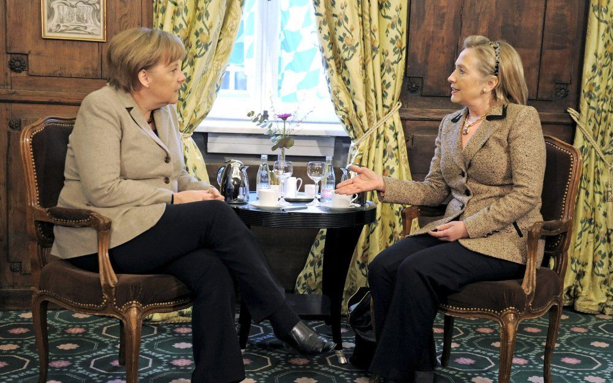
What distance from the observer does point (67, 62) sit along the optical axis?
3.24 meters

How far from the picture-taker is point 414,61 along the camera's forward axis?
3.51 meters

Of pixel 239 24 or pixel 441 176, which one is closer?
pixel 441 176

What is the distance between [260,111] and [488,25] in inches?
55.1

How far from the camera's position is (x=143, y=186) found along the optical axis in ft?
7.47

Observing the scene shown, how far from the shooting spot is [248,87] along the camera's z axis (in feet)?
12.1

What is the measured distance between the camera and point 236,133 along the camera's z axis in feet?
11.6

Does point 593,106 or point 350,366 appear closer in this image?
point 350,366

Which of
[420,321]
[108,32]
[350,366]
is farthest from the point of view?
[108,32]

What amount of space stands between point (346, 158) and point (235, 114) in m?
0.70

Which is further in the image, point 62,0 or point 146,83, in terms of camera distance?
point 62,0

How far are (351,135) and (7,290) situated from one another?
2.06 meters

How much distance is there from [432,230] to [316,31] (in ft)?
4.68

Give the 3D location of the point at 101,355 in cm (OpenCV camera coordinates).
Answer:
(-91, 73, 275)

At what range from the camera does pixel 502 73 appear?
8.15 ft

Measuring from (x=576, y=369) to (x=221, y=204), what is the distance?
177 cm

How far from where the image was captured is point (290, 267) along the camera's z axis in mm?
3613

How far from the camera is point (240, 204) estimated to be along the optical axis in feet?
8.77

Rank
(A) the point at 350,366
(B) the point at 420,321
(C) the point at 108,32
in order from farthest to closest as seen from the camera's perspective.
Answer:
(C) the point at 108,32, (A) the point at 350,366, (B) the point at 420,321

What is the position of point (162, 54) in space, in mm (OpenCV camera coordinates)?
(-556, -526, 2379)

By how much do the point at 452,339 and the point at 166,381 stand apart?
1359 millimetres

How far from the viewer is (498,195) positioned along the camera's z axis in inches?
97.0

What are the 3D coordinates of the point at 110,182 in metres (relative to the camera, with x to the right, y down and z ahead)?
(-0.70, -0.03, 2.20)
